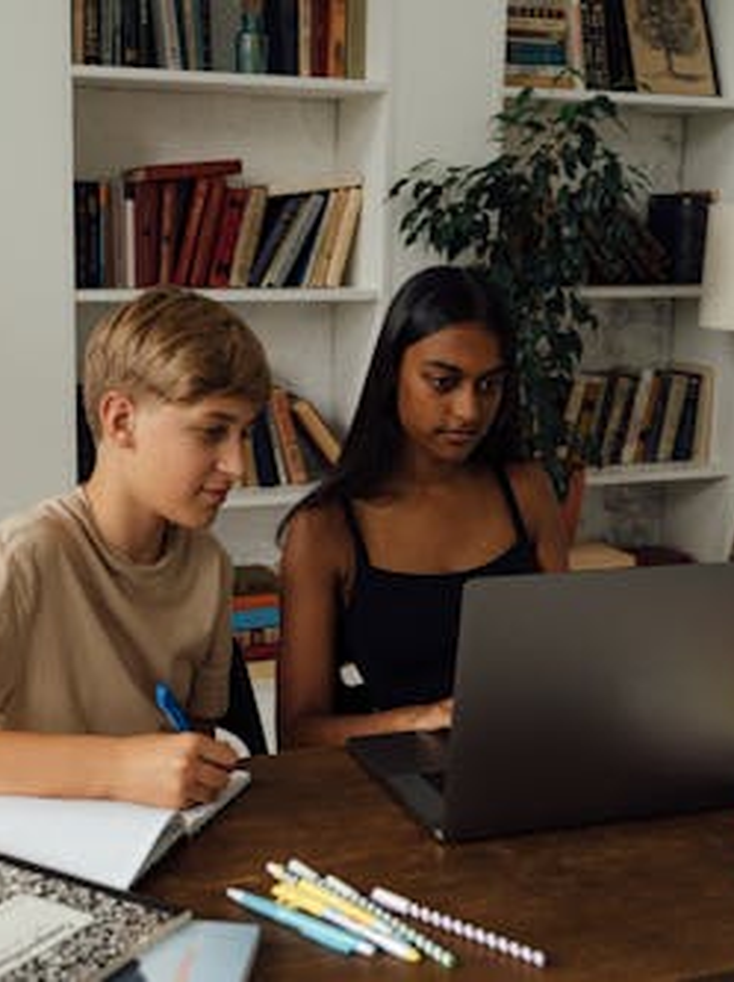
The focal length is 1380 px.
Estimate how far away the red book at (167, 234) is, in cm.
315.4
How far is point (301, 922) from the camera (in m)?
1.10
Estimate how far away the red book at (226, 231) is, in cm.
322.5
